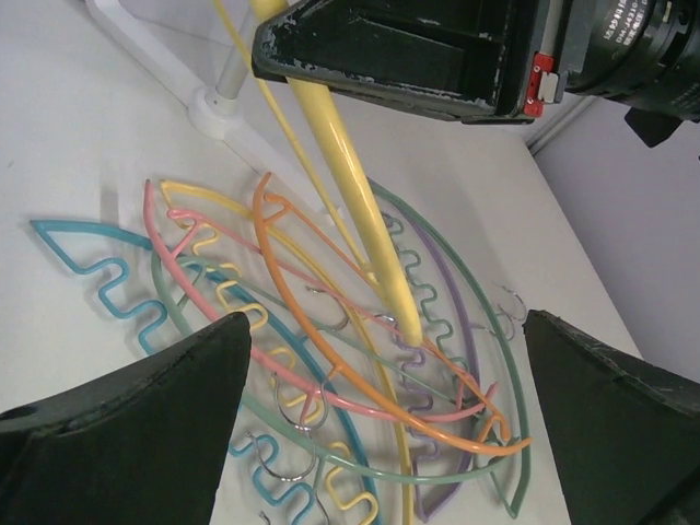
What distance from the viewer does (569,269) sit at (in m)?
0.796

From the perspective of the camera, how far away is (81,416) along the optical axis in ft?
0.247

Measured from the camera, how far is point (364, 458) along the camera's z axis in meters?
0.423

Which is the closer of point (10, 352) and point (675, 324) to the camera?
point (10, 352)

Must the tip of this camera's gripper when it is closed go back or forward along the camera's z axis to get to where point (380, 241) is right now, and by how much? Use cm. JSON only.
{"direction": "forward", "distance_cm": 2.8}

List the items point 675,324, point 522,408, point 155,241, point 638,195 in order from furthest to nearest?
point 638,195
point 675,324
point 522,408
point 155,241

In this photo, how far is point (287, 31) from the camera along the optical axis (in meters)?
0.147

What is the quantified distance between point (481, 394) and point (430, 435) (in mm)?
105

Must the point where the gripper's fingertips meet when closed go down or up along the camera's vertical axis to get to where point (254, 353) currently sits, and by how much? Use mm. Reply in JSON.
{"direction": "down", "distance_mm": 58}

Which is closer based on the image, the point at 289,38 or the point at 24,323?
the point at 289,38

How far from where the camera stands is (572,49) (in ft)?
0.479

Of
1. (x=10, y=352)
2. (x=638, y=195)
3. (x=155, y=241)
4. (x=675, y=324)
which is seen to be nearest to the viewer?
(x=10, y=352)

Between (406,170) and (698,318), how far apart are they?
1.840 feet

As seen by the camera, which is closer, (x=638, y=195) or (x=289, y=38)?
(x=289, y=38)

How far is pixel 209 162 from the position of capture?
0.525 meters

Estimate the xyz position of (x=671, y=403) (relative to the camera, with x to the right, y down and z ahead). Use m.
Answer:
(0.052, 0.023, 0.071)

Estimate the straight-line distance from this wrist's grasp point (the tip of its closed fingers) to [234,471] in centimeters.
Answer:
28.2

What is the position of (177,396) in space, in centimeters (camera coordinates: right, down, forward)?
(-3.6, 2.8, 10.2)

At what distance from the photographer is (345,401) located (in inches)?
16.34

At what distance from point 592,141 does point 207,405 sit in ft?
3.268

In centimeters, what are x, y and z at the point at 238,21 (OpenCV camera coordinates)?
(-14.0, -30.8, 61.3)

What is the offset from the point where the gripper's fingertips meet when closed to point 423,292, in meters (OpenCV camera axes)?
(0.080, 0.019, 0.429)

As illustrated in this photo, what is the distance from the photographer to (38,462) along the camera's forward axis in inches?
2.53

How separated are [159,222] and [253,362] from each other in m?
0.159

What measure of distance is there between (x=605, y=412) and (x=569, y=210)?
96.4 centimetres

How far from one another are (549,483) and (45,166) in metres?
0.605

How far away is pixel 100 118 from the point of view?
0.486m
